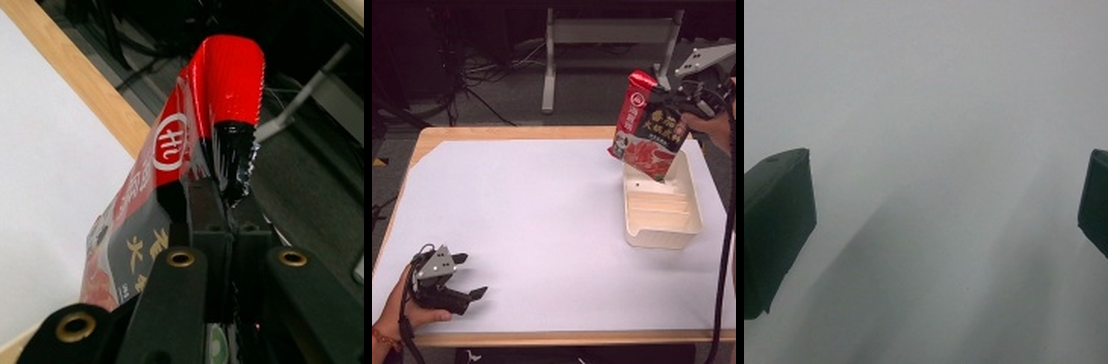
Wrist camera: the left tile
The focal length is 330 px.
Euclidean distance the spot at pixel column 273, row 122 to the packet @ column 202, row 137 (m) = 1.71
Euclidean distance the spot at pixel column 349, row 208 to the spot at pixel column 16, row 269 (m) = 1.68
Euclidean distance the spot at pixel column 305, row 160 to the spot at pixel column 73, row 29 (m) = 1.32
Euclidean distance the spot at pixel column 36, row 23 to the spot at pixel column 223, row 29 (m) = 1.56
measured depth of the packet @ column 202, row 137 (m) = 0.11
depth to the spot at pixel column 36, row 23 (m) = 0.55
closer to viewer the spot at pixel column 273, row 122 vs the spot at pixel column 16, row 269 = spot at pixel column 16, row 269
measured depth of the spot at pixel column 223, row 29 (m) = 1.90
